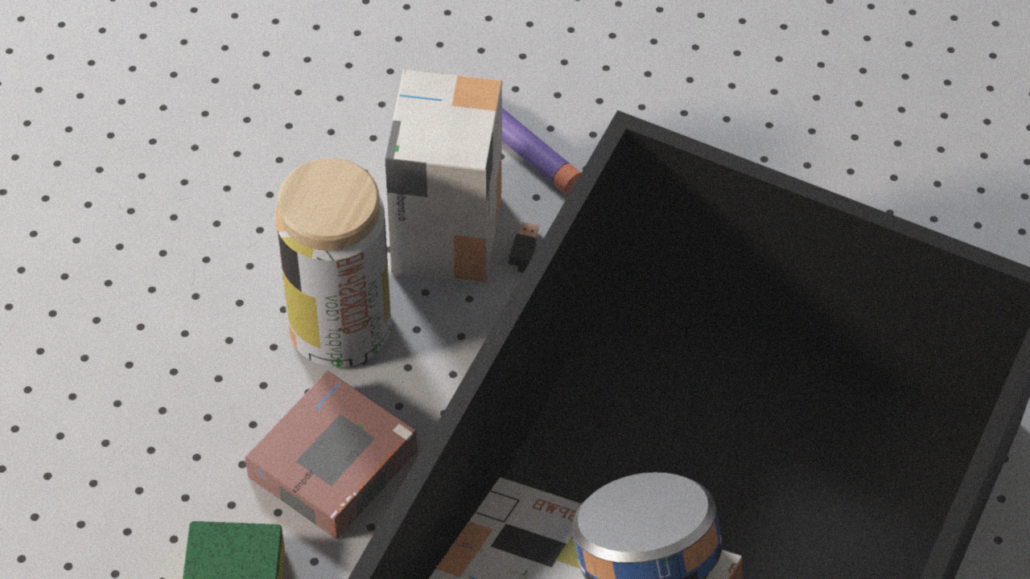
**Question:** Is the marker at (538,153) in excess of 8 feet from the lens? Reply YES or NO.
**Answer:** NO

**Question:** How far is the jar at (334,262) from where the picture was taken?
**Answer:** 5.2 feet

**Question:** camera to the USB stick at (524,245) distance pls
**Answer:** 5.7 feet

